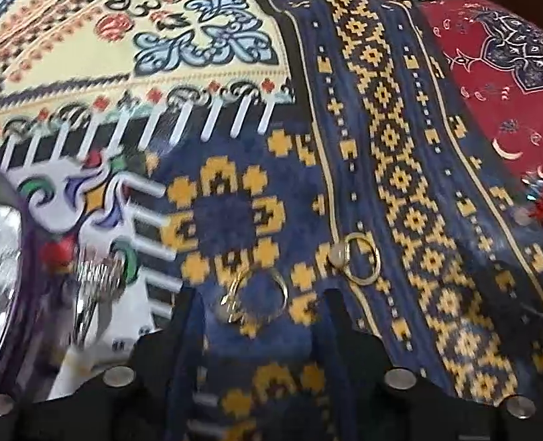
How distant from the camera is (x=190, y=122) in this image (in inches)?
4.97

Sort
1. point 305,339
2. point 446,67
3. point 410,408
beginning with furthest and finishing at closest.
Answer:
point 446,67 > point 305,339 > point 410,408

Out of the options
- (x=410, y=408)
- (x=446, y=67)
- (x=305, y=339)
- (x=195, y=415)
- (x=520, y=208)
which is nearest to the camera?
(x=410, y=408)

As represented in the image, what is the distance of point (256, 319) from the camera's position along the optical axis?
12.6 cm

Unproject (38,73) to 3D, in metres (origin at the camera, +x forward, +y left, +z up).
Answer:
(0.114, 0.078, 0.048)

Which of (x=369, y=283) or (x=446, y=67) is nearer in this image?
(x=369, y=283)

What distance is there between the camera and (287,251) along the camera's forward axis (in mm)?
139

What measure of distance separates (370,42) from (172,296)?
13.0cm

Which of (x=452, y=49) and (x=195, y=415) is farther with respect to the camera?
(x=452, y=49)

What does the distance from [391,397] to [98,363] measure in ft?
0.260

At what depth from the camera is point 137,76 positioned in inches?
4.80

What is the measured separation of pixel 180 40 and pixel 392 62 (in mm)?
92

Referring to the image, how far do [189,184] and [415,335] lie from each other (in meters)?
0.094

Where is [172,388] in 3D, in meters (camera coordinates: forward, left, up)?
(0.079, 0.021, -0.035)

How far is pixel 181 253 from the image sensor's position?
0.414ft

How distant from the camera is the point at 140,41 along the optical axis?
0.431ft

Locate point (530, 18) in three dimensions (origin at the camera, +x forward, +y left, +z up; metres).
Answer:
(1.446, -1.218, 0.921)

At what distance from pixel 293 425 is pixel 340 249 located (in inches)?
2.52

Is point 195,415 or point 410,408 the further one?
point 195,415

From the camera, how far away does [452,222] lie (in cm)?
15.5

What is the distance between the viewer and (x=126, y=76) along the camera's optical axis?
0.121m

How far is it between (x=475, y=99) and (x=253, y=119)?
119 millimetres

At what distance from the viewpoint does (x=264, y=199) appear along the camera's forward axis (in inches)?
5.38
